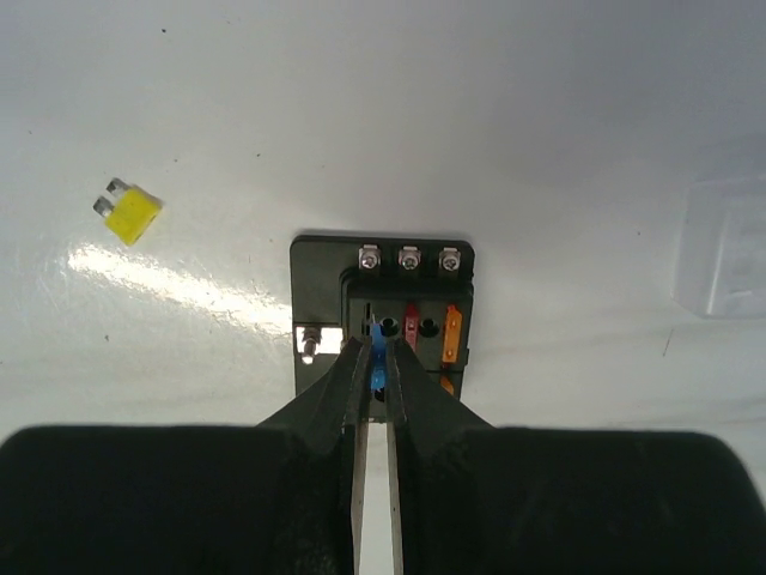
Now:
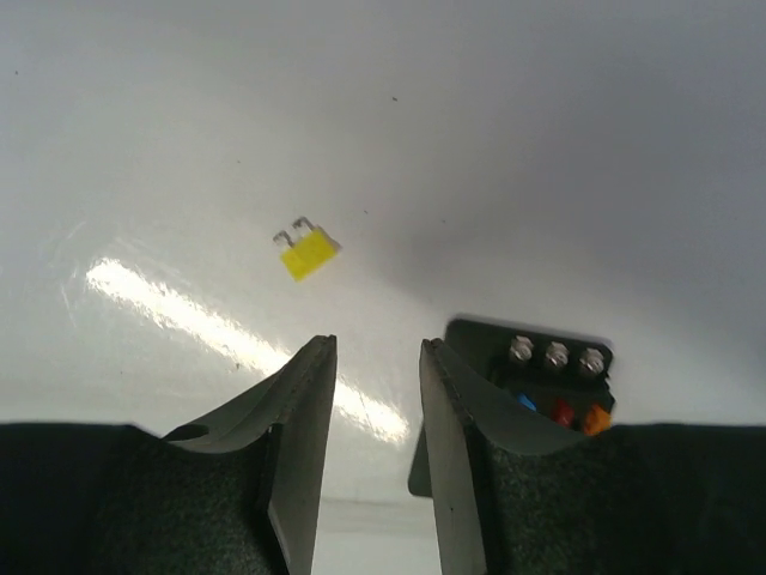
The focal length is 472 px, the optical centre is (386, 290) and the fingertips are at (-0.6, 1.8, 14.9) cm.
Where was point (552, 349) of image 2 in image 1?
[403, 253]
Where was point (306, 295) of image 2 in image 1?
[142, 255]
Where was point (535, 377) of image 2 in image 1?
[390, 285]
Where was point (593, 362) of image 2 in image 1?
[448, 261]
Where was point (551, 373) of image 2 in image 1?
[408, 278]
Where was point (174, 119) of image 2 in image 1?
out of view
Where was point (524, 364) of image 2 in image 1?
[377, 273]
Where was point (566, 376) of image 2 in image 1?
[425, 279]
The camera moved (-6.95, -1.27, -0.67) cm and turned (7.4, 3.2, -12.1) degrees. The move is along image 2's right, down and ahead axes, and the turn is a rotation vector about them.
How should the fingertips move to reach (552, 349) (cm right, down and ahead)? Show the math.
Match in image 1: (403, 253)
Lens distortion: small
With the camera's turn undone = (403, 253) rotated by (-7.4, -3.2, 12.1) degrees = (378, 315)
Disparity in x = 378 - 552 = -174 px
Pixels from centre = 378 - 386 = -8 px
Depth = (focal length * move right - pixels from centre * move ahead) / disparity = (472 * (-6.95) - (-8) * (-0.67)) / (-174) = (-3280.4 - 5.36) / (-174) = -3285.76 / (-174) = 18.9 cm
Right of the camera = (x - centre x) * depth / focal length = (552 - 386) * 18.9 / 472 = 6.6 cm
Down from the camera = (y - centre y) * depth / focal length = (349 - 290) * 18.9 / 472 = 2.4 cm
From the fingertips = (right, down, depth) - fingertips = (6.6, 2.4, 18.9) - (-0.6, 1.8, 14.9) = (7.2, 0.6, 4.0) cm
Between the fingers? no
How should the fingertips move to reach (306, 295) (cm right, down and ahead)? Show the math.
Match in image 1: (142, 255)
Lens distortion: small
With the camera's turn undone = (142, 255) rotated by (-7.4, -3.2, 12.1) degrees = (117, 261)
Disparity in x = 117 - 306 = -189 px
Pixels from centre = 117 - 386 = -269 px
Depth = (focal length * move right - pixels from centre * move ahead) / disparity = (472 * (-6.95) - (-269) * (-0.67)) / (-189) = (-3280.4 - 180.23) / (-189) = -3460.63 / (-189) = 18.3 cm
Right of the camera = (x - centre x) * depth / focal length = (306 - 386) * 18.3 / 472 = -3.1 cm
Down from the camera = (y - centre y) * depth / focal length = (295 - 290) * 18.3 / 472 = 0.2 cm
From the fingertips = (right, down, depth) - fingertips = (-3.1, 0.2, 18.3) - (-0.6, 1.8, 14.9) = (-2.5, -1.6, 3.4) cm
Between the fingers? no
